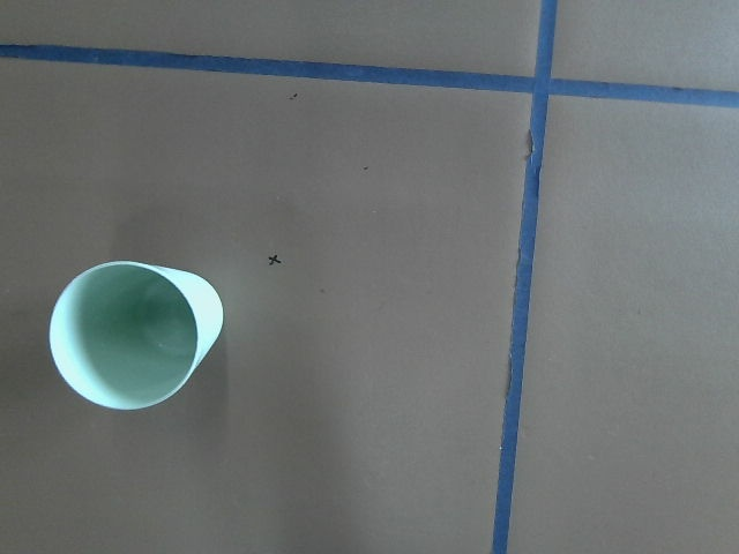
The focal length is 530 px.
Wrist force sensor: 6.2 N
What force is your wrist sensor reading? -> 6.2 N
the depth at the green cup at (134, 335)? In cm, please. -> ~34.0 centimetres
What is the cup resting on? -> The cup is on a flat, brownish-grey surface.
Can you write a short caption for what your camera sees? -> A pale cup seen from above on a plain surface marked with blue lines.
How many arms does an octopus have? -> Eight arms
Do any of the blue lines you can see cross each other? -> Yes, they do.
